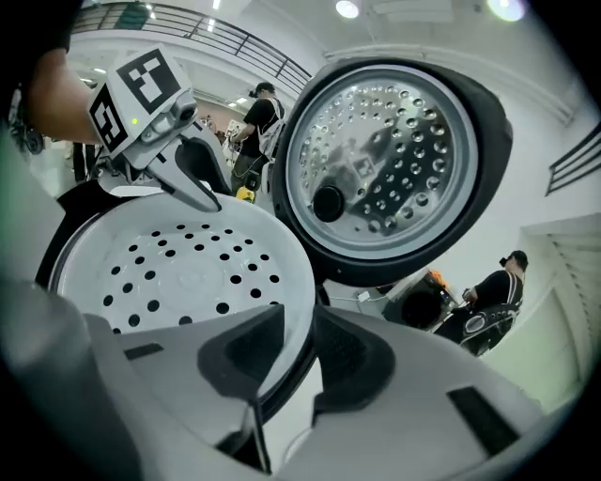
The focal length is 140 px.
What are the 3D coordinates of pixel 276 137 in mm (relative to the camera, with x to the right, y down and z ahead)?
(-221, -893, 1109)

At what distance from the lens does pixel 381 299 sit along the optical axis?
193.6cm

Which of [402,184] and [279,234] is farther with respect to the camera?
[279,234]

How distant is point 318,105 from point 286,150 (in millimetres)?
85

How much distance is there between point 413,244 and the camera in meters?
0.11

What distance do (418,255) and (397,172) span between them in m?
0.08

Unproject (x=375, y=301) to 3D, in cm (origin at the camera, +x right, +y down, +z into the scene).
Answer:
(107.8, 93.2, 183.0)

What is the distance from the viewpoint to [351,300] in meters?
1.63

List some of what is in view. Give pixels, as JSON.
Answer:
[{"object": "tray", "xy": [179, 271]}]

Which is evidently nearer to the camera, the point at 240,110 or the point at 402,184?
the point at 402,184

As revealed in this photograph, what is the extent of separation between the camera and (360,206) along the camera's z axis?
0.496 feet

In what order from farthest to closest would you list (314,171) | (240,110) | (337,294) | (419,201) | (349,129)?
(240,110) → (337,294) → (314,171) → (349,129) → (419,201)

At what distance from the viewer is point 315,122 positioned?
176 millimetres

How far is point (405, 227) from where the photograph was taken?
11.4cm

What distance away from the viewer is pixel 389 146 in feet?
0.39

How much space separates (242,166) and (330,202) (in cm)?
141.1

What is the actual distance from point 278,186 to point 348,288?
6.188ft

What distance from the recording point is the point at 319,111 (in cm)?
16.7
